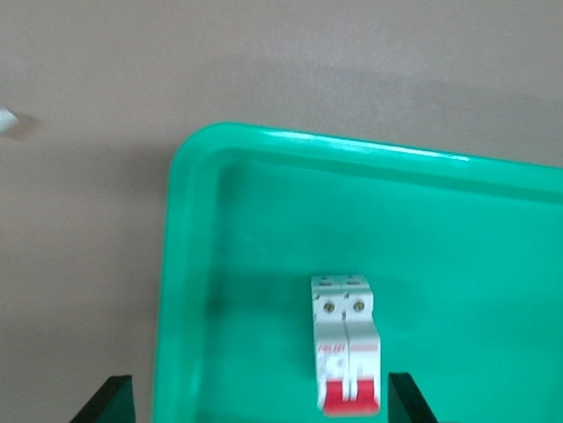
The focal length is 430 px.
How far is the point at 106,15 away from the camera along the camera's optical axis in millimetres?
267

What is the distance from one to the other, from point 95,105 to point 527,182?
0.269 meters

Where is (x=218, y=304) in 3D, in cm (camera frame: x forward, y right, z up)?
(30.1, -4.4, -6.5)

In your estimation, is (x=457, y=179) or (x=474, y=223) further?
(x=474, y=223)

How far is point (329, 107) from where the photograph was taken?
273mm

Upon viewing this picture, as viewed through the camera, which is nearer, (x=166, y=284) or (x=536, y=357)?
(x=166, y=284)

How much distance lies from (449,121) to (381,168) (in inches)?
2.25

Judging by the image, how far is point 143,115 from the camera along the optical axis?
0.912ft

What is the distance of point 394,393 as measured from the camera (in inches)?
5.32

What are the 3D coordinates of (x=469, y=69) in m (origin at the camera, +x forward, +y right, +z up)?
(0.265, 0.116, 0.087)

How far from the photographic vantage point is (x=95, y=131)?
0.281 metres

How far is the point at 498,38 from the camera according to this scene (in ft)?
0.855

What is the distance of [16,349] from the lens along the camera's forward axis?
1.035 ft

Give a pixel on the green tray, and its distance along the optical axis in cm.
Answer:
(510, 245), 28.6 cm

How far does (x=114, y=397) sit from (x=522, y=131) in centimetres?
26.9

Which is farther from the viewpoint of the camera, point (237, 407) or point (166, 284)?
point (237, 407)

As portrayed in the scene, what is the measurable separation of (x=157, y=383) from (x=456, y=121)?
0.849 ft

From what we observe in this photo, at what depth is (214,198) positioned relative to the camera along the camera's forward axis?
0.284m

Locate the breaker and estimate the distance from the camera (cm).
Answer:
(346, 344), 24.0 cm
